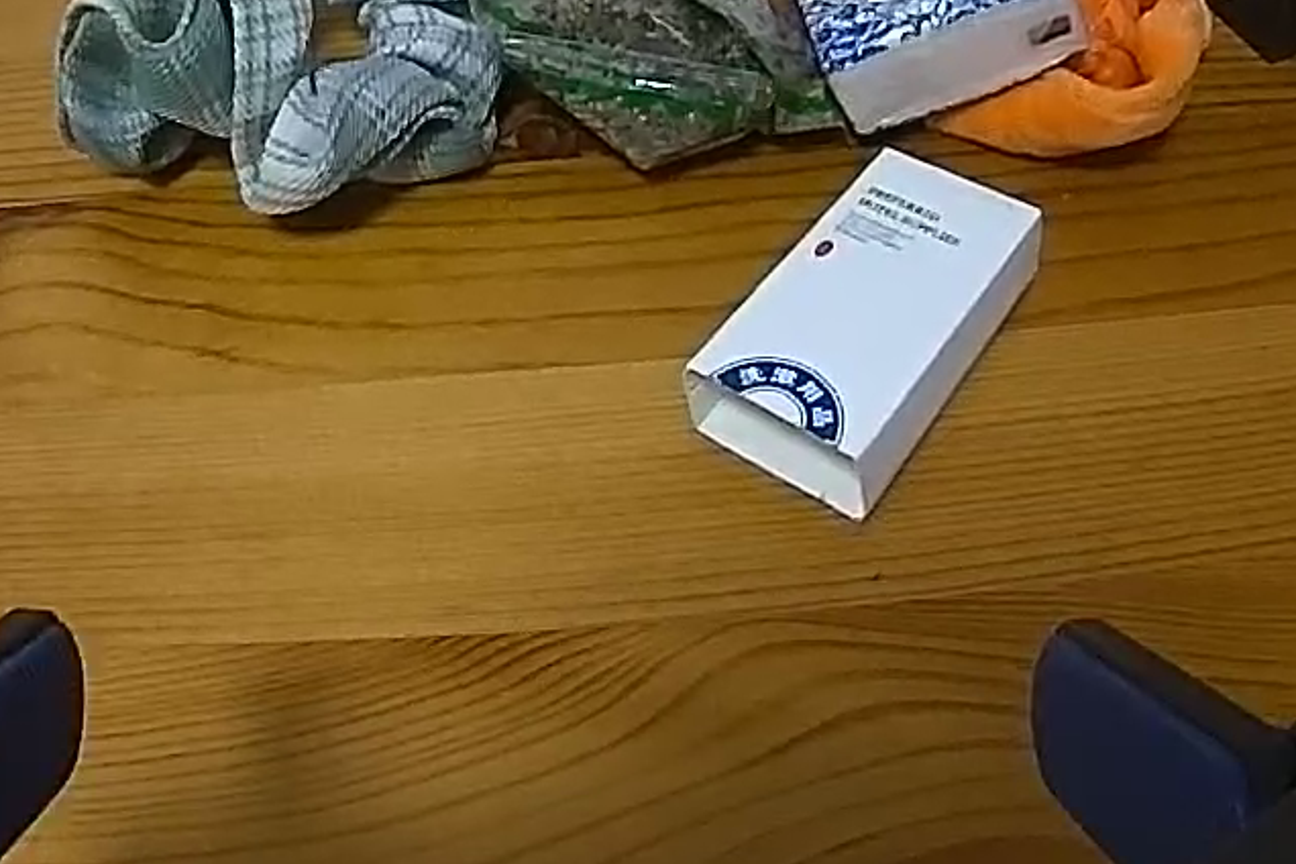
Operator: If an object at the centre and the orange cloth at <1144, 7> were listed from left to right, would the orange cloth at <1144, 7> be listed before or after the centre object? Format: JSON
Robot: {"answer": "after"}
Operator: Does the right side of the frame lie nearer to the orange cloth at <1144, 7> than the left side does? Format: JSON
Robot: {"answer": "yes"}
